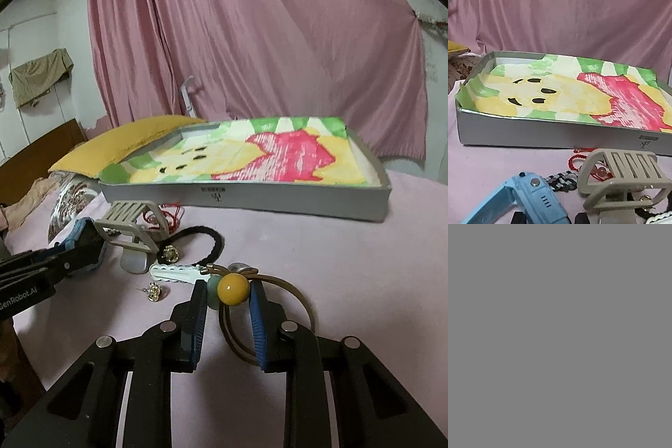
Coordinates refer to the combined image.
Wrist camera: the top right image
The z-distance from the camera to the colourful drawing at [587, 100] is 12.0 in.
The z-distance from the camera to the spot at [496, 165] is 6.5 in.
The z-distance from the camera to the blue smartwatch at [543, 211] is 3.8 in.
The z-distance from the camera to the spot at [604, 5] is 45.0 in.
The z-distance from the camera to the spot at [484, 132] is 6.8 in.
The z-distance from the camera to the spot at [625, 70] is 16.7 in.
